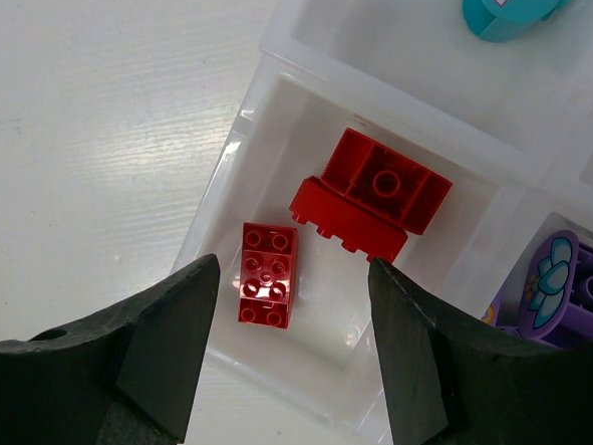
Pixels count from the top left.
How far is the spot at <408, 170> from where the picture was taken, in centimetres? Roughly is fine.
19 cm.
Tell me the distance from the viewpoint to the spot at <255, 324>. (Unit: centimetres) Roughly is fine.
26 cm.
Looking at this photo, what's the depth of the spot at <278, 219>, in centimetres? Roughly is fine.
25 cm.
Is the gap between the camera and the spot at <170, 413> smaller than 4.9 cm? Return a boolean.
False
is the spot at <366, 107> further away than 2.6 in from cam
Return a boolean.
True
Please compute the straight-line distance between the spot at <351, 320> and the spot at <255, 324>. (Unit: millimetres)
64 mm.
